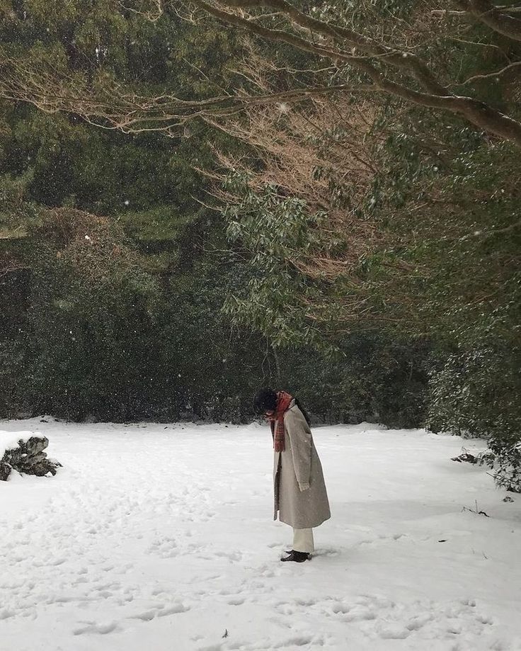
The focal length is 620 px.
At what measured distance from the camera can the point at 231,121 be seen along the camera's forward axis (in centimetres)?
1350

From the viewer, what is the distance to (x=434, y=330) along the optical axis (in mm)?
7379

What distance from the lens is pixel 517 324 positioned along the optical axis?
5.44m

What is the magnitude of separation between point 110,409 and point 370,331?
8.17m

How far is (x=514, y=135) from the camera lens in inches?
167

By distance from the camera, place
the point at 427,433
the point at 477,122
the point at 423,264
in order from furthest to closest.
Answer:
the point at 427,433
the point at 423,264
the point at 477,122

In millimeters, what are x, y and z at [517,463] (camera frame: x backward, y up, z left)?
(-8227, -1834, -3409)

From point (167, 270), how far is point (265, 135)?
8443 millimetres

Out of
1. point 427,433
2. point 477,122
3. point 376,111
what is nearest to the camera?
point 477,122

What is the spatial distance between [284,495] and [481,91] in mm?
4194

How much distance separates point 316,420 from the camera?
19.8m

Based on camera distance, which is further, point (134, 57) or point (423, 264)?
point (134, 57)

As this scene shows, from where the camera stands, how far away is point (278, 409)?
18.5 feet

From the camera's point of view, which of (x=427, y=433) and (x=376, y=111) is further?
(x=427, y=433)

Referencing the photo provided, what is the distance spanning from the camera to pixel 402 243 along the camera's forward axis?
7.02 meters

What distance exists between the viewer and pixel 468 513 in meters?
7.19

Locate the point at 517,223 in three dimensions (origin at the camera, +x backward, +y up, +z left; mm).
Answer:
(-4637, 763, -1921)

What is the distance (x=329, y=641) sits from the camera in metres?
3.87

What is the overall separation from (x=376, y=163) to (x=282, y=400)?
125 inches

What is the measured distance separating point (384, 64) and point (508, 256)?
2222mm

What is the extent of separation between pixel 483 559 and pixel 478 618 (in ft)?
4.79

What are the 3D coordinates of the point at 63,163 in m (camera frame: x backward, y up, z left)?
(-19.91, 5.19, 6.34)

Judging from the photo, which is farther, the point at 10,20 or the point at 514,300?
the point at 10,20
